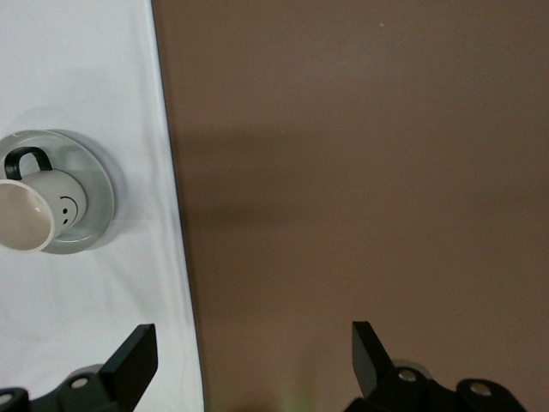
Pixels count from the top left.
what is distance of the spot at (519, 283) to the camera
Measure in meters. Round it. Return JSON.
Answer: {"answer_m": 0.51}
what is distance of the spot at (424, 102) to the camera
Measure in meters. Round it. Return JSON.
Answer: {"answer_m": 0.43}
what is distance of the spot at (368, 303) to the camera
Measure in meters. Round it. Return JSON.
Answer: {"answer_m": 0.52}
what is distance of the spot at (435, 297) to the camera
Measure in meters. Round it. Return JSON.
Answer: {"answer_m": 0.52}
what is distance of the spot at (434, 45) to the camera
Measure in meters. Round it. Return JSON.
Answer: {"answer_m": 0.41}
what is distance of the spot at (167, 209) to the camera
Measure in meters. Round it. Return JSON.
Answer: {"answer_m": 0.49}
